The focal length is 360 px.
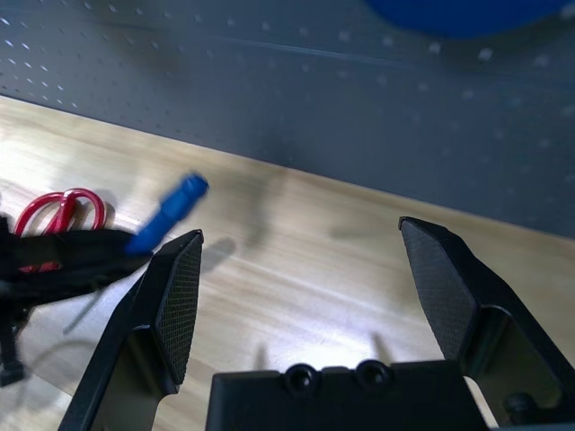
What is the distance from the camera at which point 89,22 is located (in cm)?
23.7

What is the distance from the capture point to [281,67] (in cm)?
20.9

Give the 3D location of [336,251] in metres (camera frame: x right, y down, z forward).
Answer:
(0.038, 0.027, 0.250)

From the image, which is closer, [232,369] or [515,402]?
[515,402]

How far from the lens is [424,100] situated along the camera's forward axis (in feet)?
0.62

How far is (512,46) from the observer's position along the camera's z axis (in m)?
0.15

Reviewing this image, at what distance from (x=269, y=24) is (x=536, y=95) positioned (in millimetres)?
135

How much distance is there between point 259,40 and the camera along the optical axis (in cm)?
19.7

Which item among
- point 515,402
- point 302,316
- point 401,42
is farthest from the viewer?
point 302,316

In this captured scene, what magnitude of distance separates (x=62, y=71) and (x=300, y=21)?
0.790 ft

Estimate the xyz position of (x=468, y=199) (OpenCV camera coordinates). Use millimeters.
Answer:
(127, -9, 243)

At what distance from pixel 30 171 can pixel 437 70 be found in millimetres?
360

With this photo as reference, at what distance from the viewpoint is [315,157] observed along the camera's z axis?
0.893 feet

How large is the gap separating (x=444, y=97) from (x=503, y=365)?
0.15m

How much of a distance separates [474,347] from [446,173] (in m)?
0.17

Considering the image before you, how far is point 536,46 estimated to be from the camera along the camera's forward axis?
146 mm

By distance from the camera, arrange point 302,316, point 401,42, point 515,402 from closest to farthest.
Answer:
point 515,402 → point 401,42 → point 302,316

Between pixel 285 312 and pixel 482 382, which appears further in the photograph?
pixel 285 312

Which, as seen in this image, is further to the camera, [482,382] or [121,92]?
[121,92]

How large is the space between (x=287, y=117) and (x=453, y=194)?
12.6 cm

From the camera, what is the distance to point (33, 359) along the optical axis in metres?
0.23

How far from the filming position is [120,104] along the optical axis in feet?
1.05

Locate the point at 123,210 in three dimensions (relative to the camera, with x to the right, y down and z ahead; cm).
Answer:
(-13.3, -0.2, 29.5)
